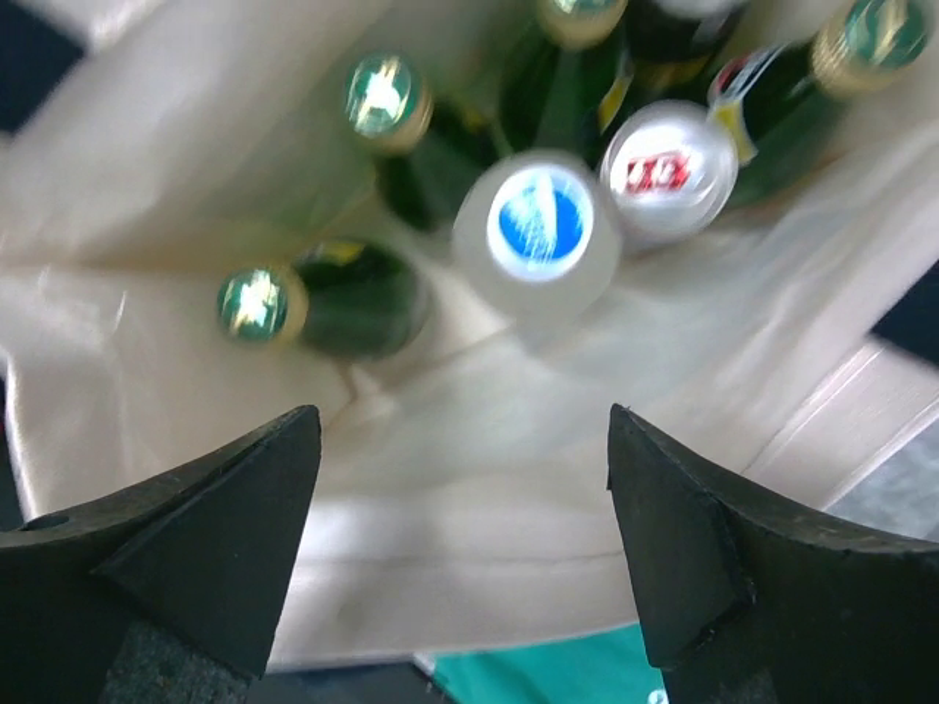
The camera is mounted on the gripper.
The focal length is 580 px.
An arrow drawn on the photo from the Perrier bottle seen at (562, 88) to the green bottle seen at (349, 301) points which way horizontally, right or left?
left
If the two vertical halves of the frame changed places, would the part of the bag seen at (191, 154) be found to the left of the centre line?
no
Suppose a robot must pull the bag seen at (191, 154), not push it, so it ends up further off-centre in the image. Which side of the bag seen at (191, 154) should the gripper hold, left or right?
left
If you push the green bottle seen at (349, 301) sideways from its left side, as seen from the camera, does it move away from the gripper or toward the gripper?
toward the gripper
